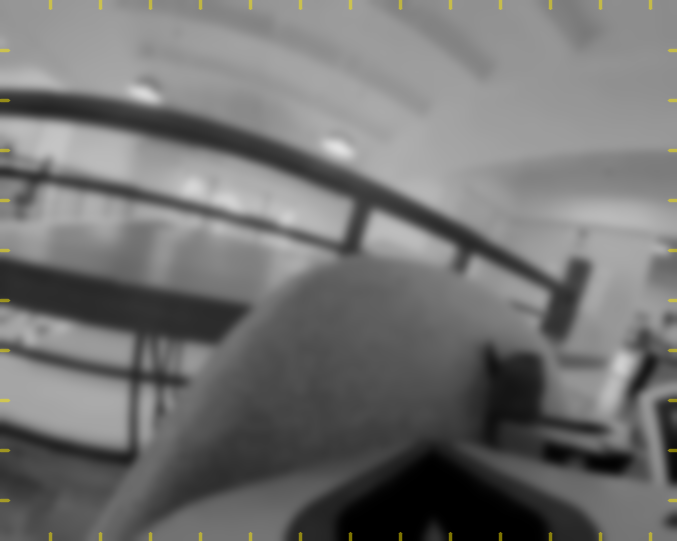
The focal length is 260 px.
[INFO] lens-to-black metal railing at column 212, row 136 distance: 70.5 cm
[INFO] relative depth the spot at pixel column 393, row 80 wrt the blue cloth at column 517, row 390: 370.8 cm
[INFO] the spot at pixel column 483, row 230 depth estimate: 407.9 cm
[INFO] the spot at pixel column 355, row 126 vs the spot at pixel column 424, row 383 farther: the spot at pixel column 355, row 126
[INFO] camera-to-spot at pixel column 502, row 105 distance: 250.6 cm
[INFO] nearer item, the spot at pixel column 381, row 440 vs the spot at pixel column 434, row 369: the spot at pixel column 381, row 440
